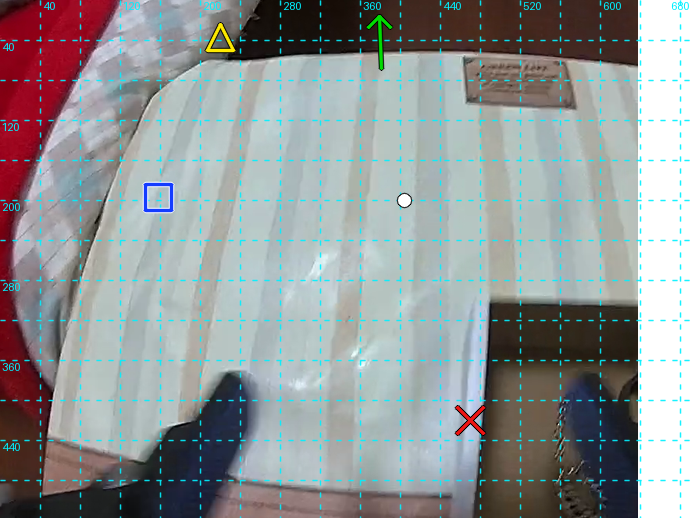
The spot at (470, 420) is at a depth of 6 inches.
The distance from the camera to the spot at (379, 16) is 40 inches.
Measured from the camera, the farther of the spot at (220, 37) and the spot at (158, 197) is the spot at (220, 37).
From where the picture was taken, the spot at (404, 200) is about 11 inches away.
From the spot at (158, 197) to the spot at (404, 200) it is 6 inches.
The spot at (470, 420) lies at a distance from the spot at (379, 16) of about 42 inches.
